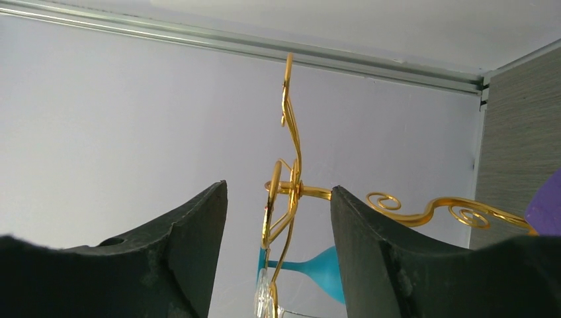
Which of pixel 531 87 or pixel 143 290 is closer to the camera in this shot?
pixel 143 290

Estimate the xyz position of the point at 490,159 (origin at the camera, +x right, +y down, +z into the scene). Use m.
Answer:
(0.334, 0.000, 0.454)

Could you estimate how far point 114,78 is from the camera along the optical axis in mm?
549

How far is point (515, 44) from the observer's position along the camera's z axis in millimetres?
410

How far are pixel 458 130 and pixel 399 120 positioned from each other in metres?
0.119

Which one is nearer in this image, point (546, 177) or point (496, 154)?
point (546, 177)

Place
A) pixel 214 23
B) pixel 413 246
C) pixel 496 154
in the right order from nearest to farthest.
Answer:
pixel 413 246 → pixel 496 154 → pixel 214 23

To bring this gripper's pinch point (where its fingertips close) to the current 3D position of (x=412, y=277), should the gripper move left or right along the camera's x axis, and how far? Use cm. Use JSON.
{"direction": "right", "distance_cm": 2.8}

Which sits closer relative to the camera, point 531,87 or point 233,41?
point 531,87

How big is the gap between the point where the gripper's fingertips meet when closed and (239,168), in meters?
0.406

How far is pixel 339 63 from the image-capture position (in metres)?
0.542

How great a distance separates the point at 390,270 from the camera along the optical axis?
64mm

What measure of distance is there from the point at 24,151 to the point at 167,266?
25.89 inches

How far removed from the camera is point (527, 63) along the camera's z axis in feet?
1.365

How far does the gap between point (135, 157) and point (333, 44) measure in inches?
16.71

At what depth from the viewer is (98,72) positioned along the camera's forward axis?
54.9 cm

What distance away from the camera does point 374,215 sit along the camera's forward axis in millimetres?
102

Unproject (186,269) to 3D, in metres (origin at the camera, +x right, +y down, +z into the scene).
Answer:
(-0.029, 0.033, 0.086)

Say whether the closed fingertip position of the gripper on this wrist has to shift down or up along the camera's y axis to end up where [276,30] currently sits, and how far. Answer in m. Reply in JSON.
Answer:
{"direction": "up", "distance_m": 0.240}

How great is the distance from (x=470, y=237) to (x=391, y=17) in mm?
371

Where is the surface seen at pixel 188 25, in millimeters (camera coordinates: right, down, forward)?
(-173, -248, 526)

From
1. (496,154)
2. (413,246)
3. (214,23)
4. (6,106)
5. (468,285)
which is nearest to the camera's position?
(468,285)

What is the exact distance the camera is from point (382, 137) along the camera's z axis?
558 mm

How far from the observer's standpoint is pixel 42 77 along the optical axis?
0.545m

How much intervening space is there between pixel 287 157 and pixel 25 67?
1.748 feet

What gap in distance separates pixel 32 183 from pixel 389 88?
71.2cm

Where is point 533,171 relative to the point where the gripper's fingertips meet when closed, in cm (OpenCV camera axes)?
(33.6, -0.1, 22.5)
